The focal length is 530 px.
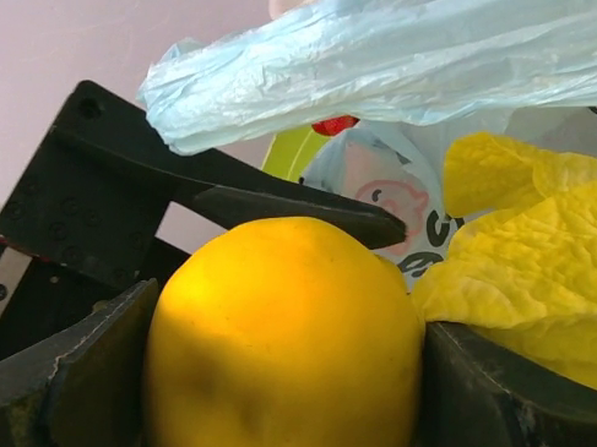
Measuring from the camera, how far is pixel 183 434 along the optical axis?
107 millimetres

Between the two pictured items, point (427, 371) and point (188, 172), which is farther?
point (188, 172)

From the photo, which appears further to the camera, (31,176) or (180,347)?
(31,176)

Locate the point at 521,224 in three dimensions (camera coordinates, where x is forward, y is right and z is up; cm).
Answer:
(13.9, 5.9, 0.0)

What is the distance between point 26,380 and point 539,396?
3.02 inches

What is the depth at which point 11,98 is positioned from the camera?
2.183 feet

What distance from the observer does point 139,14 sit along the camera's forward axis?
699 millimetres

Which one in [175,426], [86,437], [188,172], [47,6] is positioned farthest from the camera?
[47,6]

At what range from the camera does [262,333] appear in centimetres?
10.4

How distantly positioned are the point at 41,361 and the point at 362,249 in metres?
0.069

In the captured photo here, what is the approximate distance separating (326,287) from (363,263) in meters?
0.012

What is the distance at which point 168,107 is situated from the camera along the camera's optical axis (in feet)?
0.566

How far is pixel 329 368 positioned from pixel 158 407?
38 millimetres

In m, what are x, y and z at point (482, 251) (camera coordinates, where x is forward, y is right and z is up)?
(0.135, 0.047, -0.007)

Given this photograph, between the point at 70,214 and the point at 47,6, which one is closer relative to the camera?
the point at 70,214

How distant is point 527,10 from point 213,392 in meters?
0.114

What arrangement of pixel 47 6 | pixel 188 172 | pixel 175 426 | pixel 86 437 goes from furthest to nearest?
pixel 47 6 > pixel 188 172 > pixel 175 426 > pixel 86 437

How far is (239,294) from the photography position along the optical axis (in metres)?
0.109

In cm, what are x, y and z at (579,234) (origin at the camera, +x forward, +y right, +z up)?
(13.2, 7.0, -0.3)

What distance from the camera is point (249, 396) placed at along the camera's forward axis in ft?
0.337

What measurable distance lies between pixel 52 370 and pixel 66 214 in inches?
4.30

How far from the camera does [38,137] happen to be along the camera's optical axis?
685mm

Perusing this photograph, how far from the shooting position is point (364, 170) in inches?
9.27
